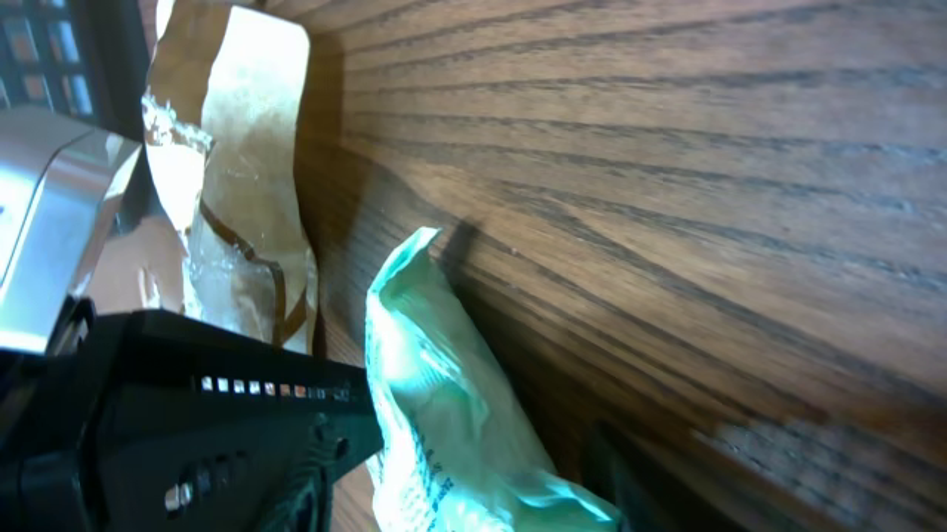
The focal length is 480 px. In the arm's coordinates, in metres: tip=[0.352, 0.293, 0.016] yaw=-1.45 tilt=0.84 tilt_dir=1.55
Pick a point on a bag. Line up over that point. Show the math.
Bag: pixel (462, 470)
Spot straight below the gripper: (488, 427)
Offset right in the image: about 0.001 m
Offset up in the image: about -0.006 m
Image right, in the arm's axes = (cos(yaw), sin(yaw)) = (cos(-1.45), sin(-1.45)) = (0.121, -0.993)
Image up, in the arm's axes = (-sin(yaw), cos(yaw)) = (0.993, 0.121)
Move = offset right * image right + offset up * image up = 0.001 * (0.121, -0.993) + (-0.006) * (0.993, 0.121) = (-0.006, -0.002) m
Goal = tip + move = (0.352, 0.293) + (-0.006, -0.002) = (0.346, 0.291) m
Length of the move = sqrt((-0.006)^2 + (-0.002)^2) = 0.006 m
Lined up to begin with (within 0.02 m)? 0.006 < 0.02, so yes
